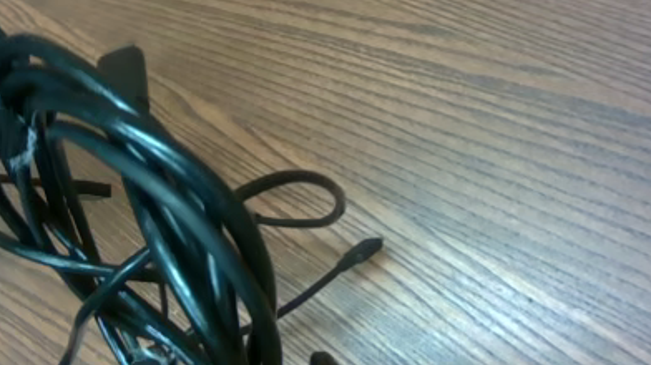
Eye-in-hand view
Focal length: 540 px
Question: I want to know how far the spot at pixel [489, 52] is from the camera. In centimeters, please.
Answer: 35.5cm

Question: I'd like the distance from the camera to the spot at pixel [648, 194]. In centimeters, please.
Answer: 31.1cm

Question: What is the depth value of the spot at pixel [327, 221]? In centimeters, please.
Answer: 34.2cm

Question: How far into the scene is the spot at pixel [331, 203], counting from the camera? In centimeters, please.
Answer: 34.7cm

